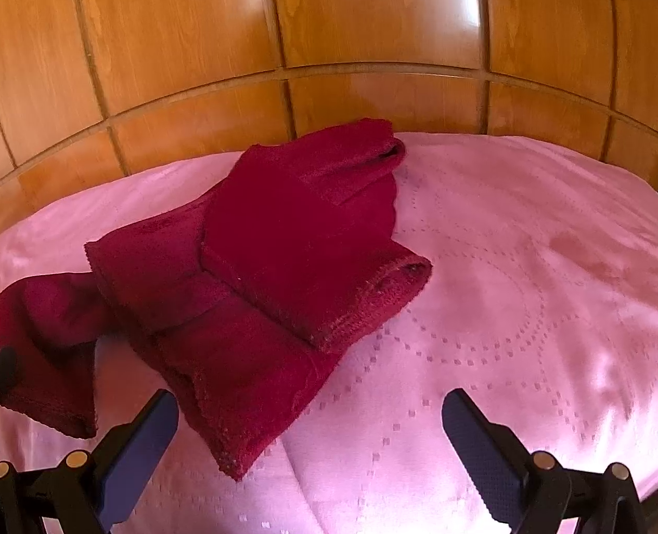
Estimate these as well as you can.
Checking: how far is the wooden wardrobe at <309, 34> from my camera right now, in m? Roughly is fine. roughly 0.31 metres
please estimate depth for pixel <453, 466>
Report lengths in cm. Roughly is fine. roughly 12 centimetres
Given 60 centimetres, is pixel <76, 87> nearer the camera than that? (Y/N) Y
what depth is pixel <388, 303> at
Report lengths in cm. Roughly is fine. roughly 16 centimetres
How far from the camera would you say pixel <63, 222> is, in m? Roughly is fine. roughly 0.32 metres
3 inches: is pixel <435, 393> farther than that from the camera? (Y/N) Y
